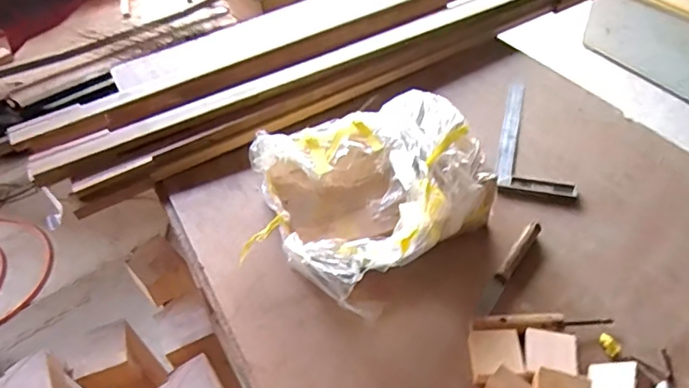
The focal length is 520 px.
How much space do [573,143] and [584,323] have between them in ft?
1.201

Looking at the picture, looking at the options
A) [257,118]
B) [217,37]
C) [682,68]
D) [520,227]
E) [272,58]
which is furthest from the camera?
[682,68]

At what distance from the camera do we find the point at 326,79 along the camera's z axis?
3.507 ft

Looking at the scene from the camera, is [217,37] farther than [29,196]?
No

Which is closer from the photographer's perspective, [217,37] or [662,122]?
[217,37]

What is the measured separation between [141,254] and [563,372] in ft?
2.406

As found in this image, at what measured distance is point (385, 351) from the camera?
2.297 feet

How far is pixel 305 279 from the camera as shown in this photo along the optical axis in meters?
0.786

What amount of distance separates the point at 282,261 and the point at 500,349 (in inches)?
13.36

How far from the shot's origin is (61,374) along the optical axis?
2.694 ft

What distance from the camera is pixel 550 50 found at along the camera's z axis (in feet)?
7.283

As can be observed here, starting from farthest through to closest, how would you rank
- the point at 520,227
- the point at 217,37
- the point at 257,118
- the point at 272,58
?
the point at 217,37 > the point at 272,58 > the point at 257,118 > the point at 520,227

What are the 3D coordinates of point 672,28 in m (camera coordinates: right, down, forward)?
(1.209, -0.608, 1.916)

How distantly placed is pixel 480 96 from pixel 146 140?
64.7cm

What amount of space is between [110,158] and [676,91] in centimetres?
197.8

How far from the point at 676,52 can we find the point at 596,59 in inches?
13.14

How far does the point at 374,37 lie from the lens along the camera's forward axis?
3.745 feet

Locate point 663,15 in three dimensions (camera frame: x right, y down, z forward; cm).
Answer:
(118.8, -66.6, 194.1)

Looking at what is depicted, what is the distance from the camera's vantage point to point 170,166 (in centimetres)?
95.9

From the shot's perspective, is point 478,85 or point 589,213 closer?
point 589,213

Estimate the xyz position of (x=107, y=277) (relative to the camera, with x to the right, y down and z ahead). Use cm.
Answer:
(-82.8, 29.2, 181.9)

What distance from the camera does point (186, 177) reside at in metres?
0.971

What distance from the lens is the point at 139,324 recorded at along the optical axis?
62.05 inches
